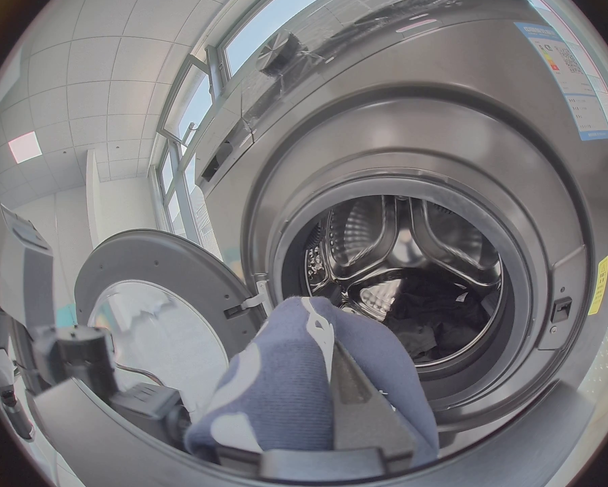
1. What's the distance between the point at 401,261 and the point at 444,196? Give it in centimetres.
33.8 cm
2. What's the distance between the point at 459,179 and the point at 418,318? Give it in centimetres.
31.2 cm
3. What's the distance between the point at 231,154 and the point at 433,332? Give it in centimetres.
46.0 cm
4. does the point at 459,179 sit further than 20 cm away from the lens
No
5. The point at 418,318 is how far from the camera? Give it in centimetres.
30.3 cm
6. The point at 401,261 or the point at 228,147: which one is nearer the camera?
The point at 228,147
